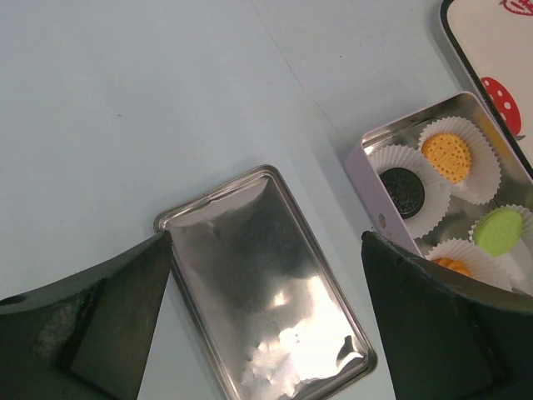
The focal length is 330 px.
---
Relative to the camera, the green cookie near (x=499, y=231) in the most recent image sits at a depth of 0.27 m.
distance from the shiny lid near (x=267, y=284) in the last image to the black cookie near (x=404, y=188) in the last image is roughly 0.15 m
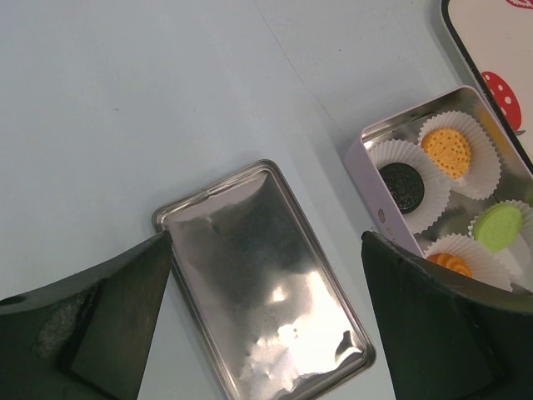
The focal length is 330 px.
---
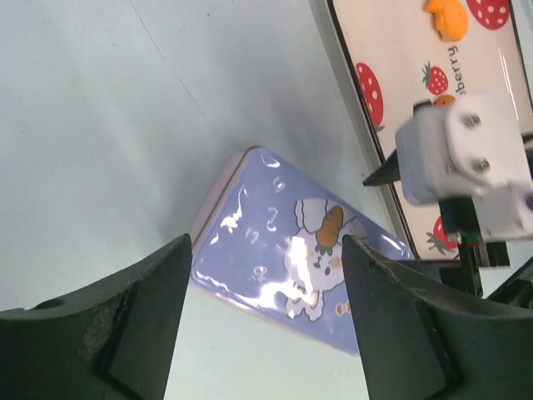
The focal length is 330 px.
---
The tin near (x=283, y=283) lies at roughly 0.26 m from the camera.
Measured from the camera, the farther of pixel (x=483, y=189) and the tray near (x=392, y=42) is the tray near (x=392, y=42).
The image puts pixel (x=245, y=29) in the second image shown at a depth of 0.33 m.
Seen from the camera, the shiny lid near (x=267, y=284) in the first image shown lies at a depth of 0.28 m.
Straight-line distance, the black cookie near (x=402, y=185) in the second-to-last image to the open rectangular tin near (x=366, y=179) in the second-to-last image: 0.04 m.
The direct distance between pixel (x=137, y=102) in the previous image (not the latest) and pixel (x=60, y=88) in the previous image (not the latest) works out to 0.07 m.
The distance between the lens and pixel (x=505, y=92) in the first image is 0.33 m.
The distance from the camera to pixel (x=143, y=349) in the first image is 0.12 m.
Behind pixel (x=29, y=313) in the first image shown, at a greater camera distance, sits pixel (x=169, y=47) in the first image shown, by 0.26 m.
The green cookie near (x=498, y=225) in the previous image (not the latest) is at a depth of 0.27 m.
